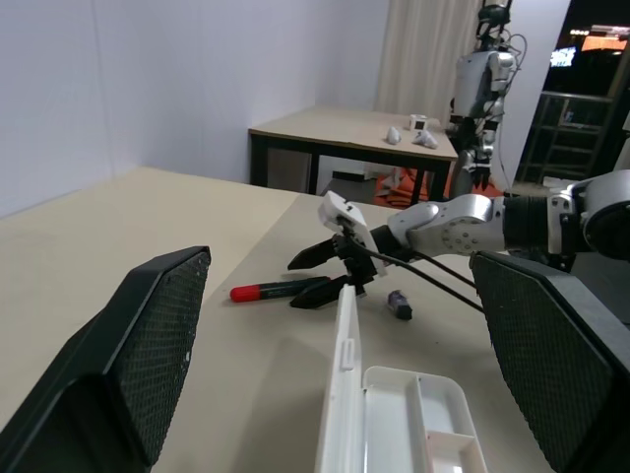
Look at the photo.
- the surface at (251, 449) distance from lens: 27.3 cm
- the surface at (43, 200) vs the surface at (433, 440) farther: The surface at (43, 200)
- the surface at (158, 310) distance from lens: 7.1 cm
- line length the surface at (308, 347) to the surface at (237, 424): 10.9 cm
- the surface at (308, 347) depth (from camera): 38.0 cm
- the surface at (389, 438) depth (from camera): 29.0 cm
